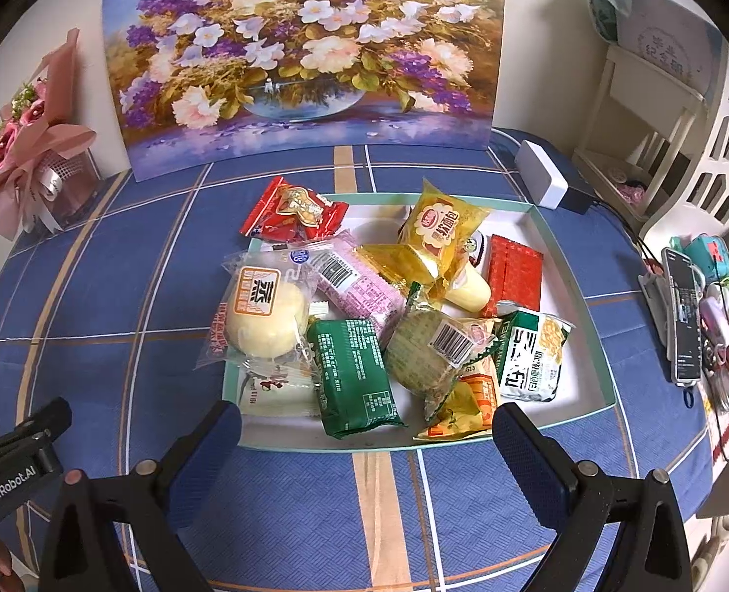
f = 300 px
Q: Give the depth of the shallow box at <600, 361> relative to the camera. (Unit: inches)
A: approximately 7.6in
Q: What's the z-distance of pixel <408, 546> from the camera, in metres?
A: approximately 0.146m
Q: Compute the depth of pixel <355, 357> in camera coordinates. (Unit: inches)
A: approximately 7.4in
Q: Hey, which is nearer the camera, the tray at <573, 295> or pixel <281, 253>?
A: pixel <281, 253>
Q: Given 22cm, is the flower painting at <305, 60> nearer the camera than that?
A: nope
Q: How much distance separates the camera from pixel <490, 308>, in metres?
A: approximately 0.235m
